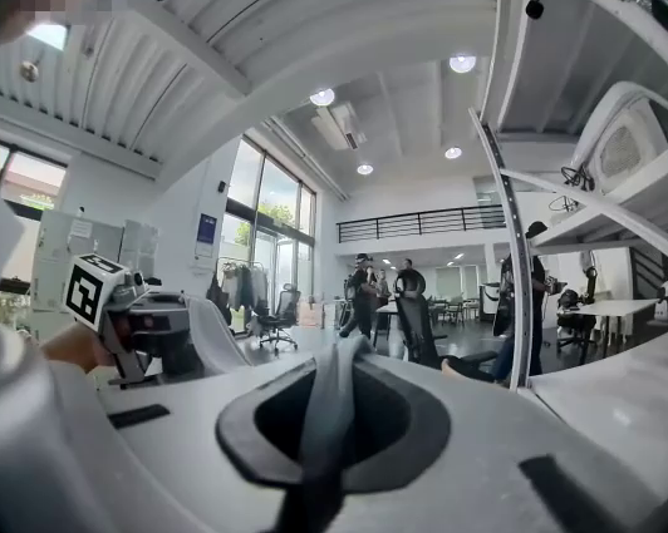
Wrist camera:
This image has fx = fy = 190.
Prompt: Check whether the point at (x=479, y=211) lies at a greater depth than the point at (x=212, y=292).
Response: yes

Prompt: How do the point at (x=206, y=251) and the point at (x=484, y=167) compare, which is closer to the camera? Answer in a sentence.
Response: For the point at (x=206, y=251) versus the point at (x=484, y=167), closer to the camera is the point at (x=206, y=251).

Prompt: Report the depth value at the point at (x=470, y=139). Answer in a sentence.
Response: The point at (x=470, y=139) appears at a camera distance of 4.87 m.

